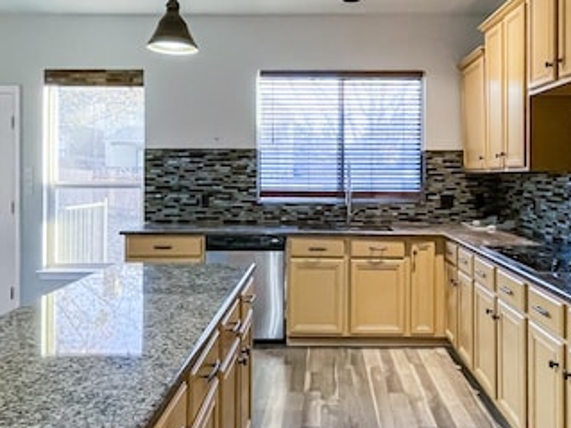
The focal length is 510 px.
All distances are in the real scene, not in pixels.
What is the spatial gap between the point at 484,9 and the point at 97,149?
3614mm

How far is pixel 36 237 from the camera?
4.70 meters

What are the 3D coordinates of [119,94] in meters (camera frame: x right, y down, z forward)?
(-1.48, -1.09, 4.65)

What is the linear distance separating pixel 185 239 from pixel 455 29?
292 centimetres

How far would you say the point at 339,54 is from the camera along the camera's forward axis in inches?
173

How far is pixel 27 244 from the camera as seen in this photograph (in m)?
4.69

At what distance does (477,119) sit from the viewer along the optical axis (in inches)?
152

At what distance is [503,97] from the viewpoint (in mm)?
3207

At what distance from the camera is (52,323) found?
152 centimetres

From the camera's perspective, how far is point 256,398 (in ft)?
10.1

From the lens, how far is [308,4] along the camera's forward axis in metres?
4.12

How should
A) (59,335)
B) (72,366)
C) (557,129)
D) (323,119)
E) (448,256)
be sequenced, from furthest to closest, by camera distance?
(323,119), (448,256), (557,129), (59,335), (72,366)

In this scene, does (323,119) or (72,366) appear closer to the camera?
(72,366)

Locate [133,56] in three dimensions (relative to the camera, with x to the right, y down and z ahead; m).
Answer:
(-1.33, -1.41, 4.56)

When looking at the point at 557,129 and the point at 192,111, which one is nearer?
the point at 557,129

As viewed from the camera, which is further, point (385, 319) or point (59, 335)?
point (385, 319)

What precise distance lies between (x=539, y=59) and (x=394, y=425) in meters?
2.08

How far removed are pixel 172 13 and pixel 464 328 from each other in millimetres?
2590

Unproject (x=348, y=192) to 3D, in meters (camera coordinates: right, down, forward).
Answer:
(0.57, -0.20, 4.43)

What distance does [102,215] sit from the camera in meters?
4.74

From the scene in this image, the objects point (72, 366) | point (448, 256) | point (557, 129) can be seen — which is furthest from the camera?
point (448, 256)

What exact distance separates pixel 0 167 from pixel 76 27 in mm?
1401

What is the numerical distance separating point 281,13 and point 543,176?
254cm
